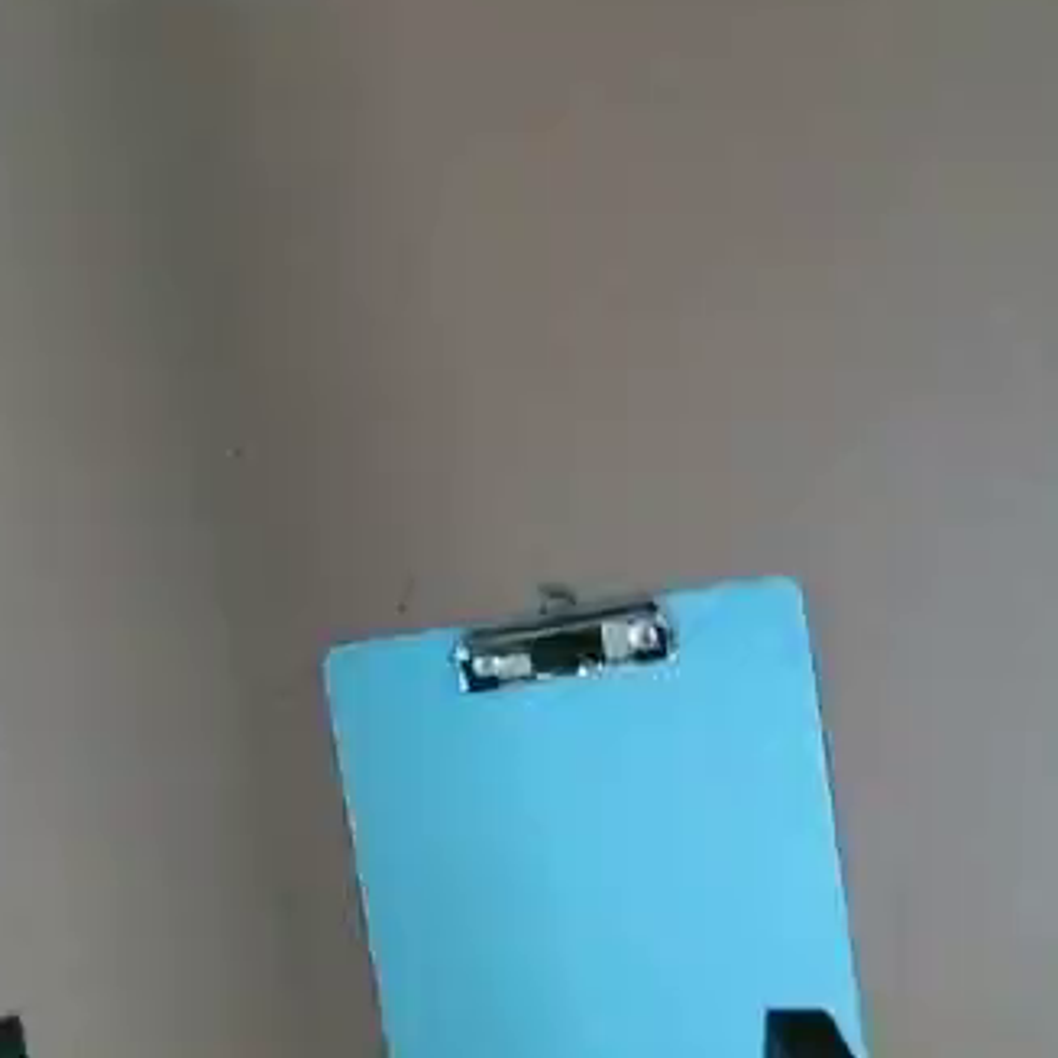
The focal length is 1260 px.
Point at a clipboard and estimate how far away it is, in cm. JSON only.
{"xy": [584, 787], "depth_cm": 57.7}
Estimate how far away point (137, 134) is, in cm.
55.9
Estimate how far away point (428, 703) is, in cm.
56.5
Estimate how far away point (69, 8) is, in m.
0.555
